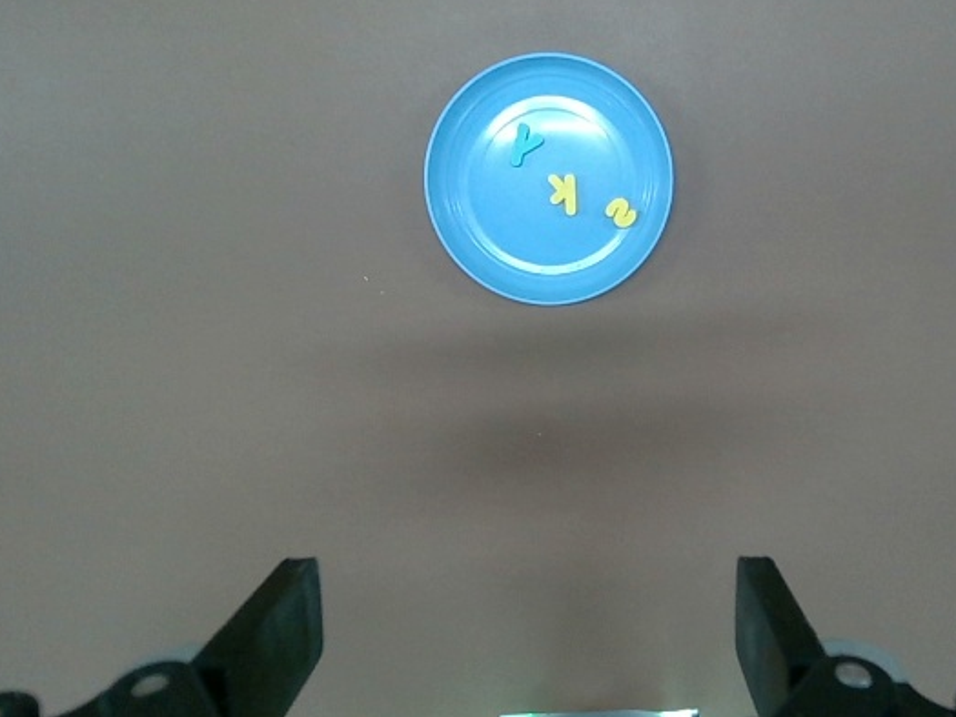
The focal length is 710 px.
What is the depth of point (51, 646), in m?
0.67
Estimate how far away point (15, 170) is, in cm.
58.4
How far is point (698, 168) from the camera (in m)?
0.58
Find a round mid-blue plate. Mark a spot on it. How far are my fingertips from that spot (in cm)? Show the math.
Where the fingertips would meet: pixel (531, 573), depth ≈ 16.4 cm
Round mid-blue plate: pixel (547, 162), depth ≈ 57.3 cm
Forward = object depth - fingertip depth = 57.3 - 16.4 = 40.9 cm
Right of the fingertips ≈ -1.3 cm
Down from the fingertips ≈ -17.9 cm
Total distance = √(forward² + right² + down²) = √(40.9² + (-1.3)² + (-17.9)²) = 44.7 cm
